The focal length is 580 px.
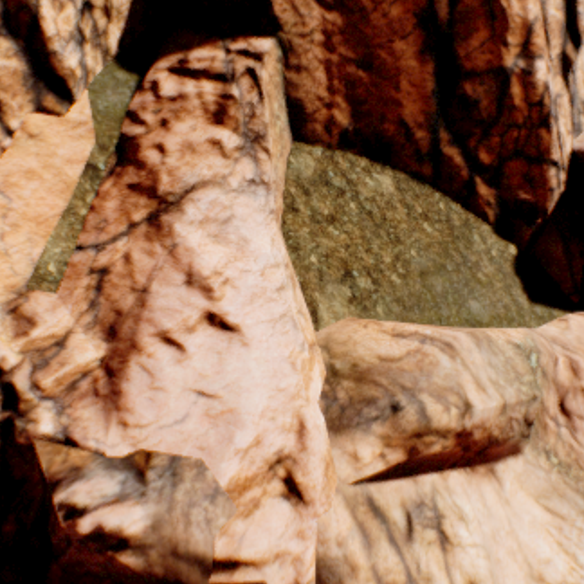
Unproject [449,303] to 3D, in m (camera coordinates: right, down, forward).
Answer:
(4.40, 0.30, 15.59)

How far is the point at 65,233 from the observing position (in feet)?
43.1

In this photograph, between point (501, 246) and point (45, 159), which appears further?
point (501, 246)

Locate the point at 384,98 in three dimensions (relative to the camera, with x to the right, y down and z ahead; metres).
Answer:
(2.74, -5.64, 16.23)

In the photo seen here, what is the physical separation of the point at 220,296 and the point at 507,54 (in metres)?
11.3

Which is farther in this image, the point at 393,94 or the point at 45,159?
the point at 393,94

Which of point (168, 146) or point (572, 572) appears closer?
point (572, 572)

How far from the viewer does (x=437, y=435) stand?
1161 cm

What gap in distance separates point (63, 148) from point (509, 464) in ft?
42.0

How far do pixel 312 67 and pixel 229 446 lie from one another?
1047 cm

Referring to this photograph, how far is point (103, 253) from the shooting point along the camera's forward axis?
1280 centimetres

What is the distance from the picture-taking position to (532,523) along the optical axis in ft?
41.7

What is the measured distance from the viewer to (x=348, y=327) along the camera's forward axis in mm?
14048

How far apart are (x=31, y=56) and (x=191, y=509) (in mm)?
9847

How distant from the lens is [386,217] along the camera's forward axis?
16.1 m

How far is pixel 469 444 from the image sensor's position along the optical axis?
12.3m

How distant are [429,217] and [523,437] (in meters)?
6.68

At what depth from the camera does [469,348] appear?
13372mm

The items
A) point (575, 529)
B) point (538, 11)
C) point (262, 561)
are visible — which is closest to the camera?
point (262, 561)

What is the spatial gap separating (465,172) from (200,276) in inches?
362

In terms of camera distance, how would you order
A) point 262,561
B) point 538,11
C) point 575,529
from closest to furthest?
point 262,561
point 575,529
point 538,11

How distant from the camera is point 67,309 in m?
12.3

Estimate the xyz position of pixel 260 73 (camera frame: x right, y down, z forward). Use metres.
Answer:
(-0.76, -5.63, 14.59)
